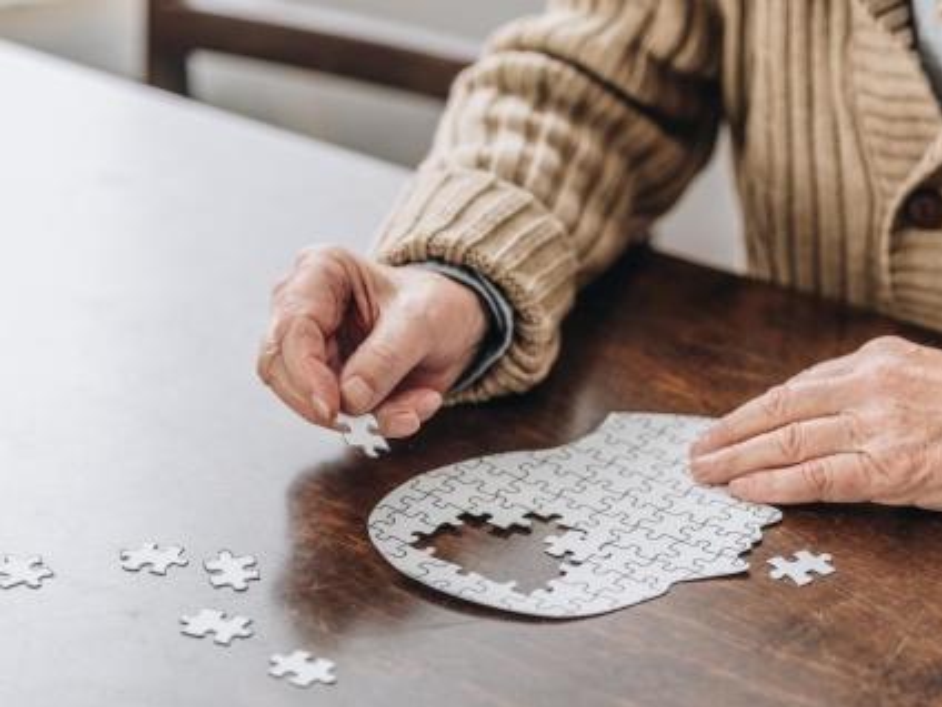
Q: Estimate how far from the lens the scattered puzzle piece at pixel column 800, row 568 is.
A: Around 129.3 cm
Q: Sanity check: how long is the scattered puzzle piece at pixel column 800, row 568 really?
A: Around 3.0 cm
